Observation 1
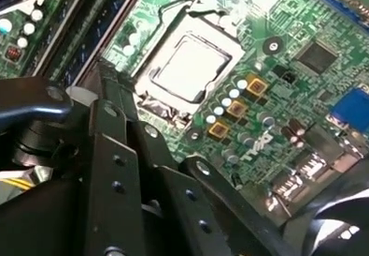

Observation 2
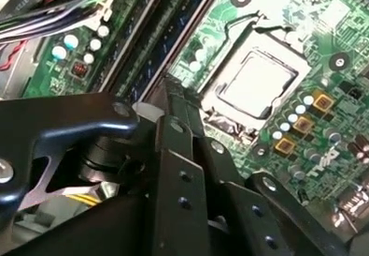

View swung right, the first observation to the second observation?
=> No
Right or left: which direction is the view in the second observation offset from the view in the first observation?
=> Left
